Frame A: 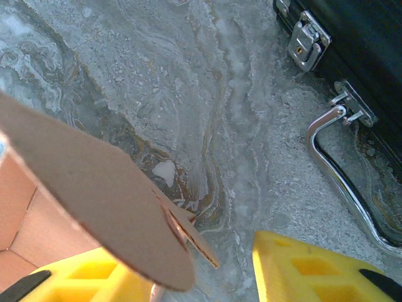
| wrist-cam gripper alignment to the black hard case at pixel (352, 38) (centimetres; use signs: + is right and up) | 8.0, 7.1 |
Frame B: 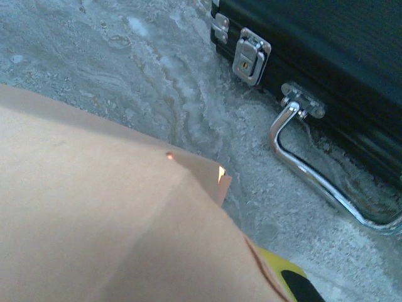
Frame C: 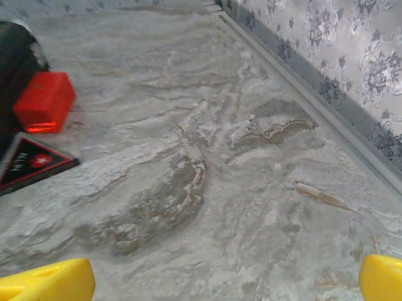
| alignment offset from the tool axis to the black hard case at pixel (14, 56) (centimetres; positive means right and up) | -19.0, 5.9 |
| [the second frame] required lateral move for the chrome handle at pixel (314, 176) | right |
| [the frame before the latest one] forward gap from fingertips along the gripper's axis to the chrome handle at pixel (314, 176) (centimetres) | 7.4 |
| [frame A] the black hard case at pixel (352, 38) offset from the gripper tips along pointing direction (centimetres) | 7.5 |
